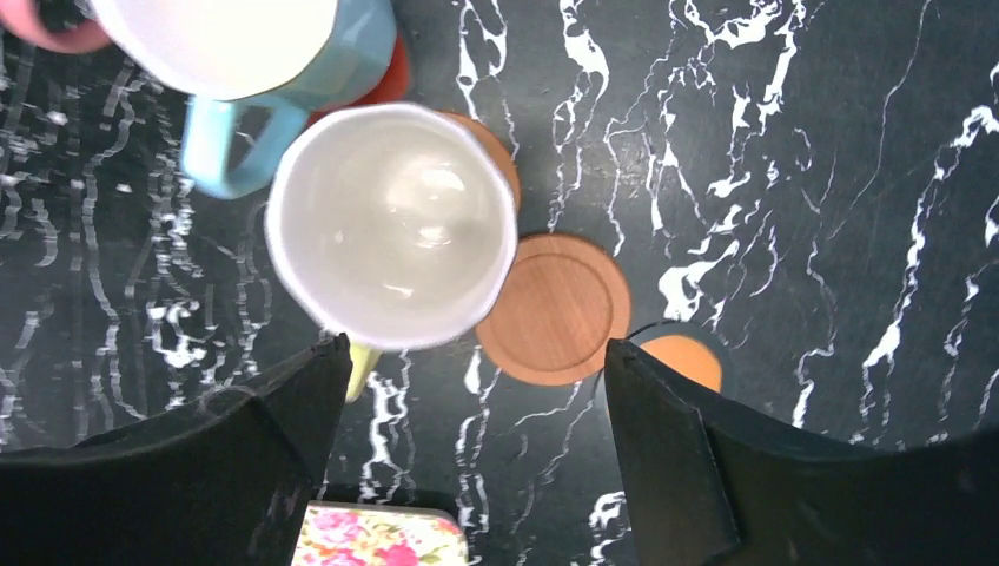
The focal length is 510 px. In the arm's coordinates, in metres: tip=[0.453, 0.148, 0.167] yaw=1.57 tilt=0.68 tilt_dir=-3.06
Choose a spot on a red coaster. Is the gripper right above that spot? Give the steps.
Red coaster: at (390, 91)
Spot straight below the gripper: (481, 325)
Gap right in the image ≈ -0.058 m
Gap up in the image ≈ 0.096 m
Image right, in the arm's axes = (cos(yaw), sin(yaw)) = (cos(1.57), sin(1.57)) = (0.001, 1.000)
Image up, in the arm's axes = (-sin(yaw), cos(yaw)) = (-1.000, 0.001)
Move = gap right * image right + gap up * image up = -0.058 * (0.001, 1.000) + 0.096 * (-1.000, 0.001) = (-0.096, -0.058) m
New position = tip + move = (0.453, 0.148) + (-0.096, -0.058) = (0.357, 0.090) m
Length of the move = sqrt((-0.096)^2 + (-0.058)^2) = 0.112 m
Lined up (within 0.02 m)? 0.112 >= 0.02, so no
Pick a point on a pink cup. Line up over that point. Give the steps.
Pink cup: at (81, 40)
Spot straight below the gripper: (481, 325)
Gap right in the image ≈ -0.170 m
Gap up in the image ≈ 0.106 m
Image right, in the arm's axes = (cos(yaw), sin(yaw)) = (cos(1.57), sin(1.57)) = (0.001, 1.000)
Image up, in the arm's axes = (-sin(yaw), cos(yaw)) = (-1.000, 0.001)
Move = gap right * image right + gap up * image up = -0.170 * (0.001, 1.000) + 0.106 * (-1.000, 0.001) = (-0.106, -0.170) m
New position = tip + move = (0.453, 0.148) + (-0.106, -0.170) = (0.347, -0.022) m
Length of the move = sqrt((-0.106)^2 + (-0.170)^2) = 0.200 m
Lined up before moving (within 0.02 m)? 0.200 >= 0.02, so no
